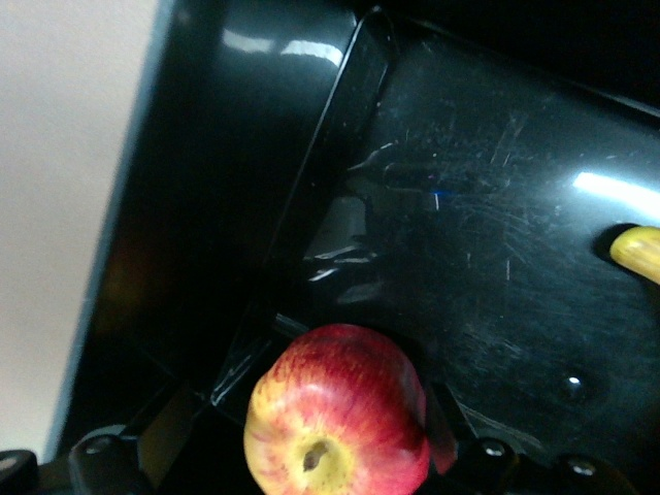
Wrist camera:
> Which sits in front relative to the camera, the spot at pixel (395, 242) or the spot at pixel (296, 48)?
spot at pixel (296, 48)
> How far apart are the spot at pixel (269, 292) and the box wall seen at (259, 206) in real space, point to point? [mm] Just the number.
53
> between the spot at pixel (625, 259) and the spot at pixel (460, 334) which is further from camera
spot at pixel (460, 334)
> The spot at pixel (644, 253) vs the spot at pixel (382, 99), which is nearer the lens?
spot at pixel (644, 253)
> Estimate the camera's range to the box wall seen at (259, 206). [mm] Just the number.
166
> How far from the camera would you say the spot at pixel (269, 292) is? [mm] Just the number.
202
